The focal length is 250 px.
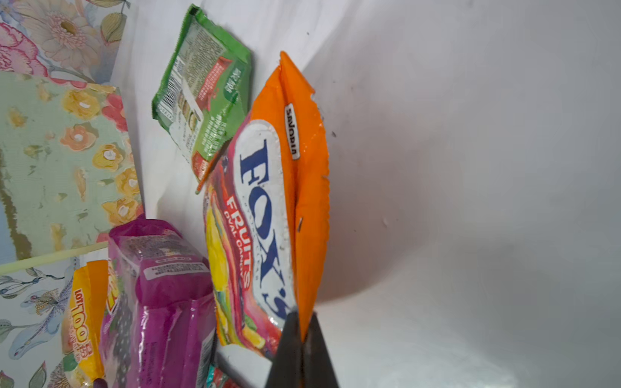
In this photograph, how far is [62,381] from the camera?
610 millimetres

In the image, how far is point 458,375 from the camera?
0.112 m

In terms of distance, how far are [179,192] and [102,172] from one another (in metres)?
0.132

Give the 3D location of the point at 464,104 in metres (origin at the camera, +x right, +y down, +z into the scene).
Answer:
(0.064, -0.035, 0.107)

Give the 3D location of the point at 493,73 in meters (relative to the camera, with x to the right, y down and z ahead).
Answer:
(0.071, -0.044, 0.100)

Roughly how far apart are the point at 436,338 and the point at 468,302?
22 mm

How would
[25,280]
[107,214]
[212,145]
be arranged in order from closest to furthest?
1. [212,145]
2. [107,214]
3. [25,280]

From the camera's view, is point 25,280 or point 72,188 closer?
point 72,188

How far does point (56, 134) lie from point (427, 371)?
436 mm

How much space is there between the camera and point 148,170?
34.3cm

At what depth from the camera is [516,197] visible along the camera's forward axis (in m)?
0.098

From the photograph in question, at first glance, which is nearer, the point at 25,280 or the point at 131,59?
the point at 131,59

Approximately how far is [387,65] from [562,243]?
3.81 inches

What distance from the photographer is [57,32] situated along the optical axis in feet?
1.407

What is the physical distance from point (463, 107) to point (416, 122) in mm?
19

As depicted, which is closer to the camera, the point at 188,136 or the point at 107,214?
the point at 188,136

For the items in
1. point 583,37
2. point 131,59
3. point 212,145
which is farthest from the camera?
point 131,59

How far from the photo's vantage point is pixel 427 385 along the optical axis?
0.394 feet

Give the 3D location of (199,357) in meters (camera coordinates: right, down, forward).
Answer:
(-0.090, 0.123, 0.205)

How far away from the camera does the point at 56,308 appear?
2.163 ft

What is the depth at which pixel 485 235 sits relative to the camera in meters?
0.105

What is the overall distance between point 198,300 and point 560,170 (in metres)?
0.214

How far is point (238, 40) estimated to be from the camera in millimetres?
208
